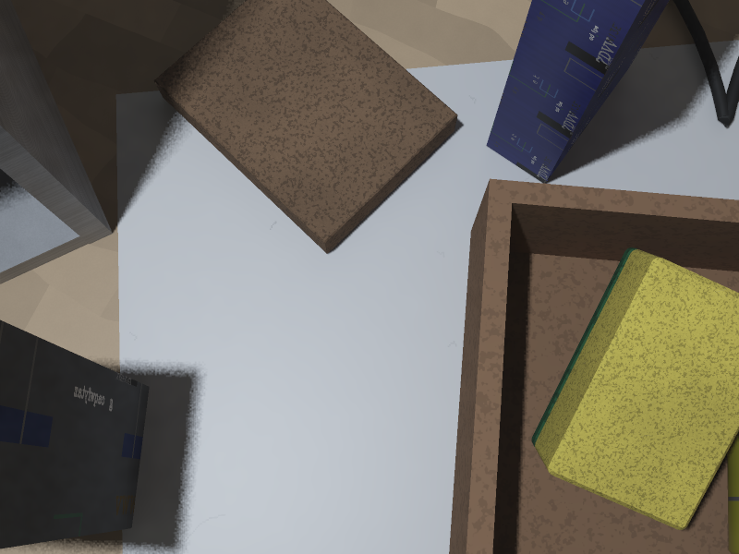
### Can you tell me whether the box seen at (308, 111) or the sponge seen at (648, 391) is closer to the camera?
sponge

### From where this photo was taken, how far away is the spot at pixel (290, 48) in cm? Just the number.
43.6

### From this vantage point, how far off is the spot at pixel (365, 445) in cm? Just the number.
40.4

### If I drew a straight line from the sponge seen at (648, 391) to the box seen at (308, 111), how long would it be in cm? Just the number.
22.3

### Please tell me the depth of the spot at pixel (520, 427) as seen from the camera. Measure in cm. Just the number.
40.3

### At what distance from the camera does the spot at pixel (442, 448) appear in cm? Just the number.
40.4

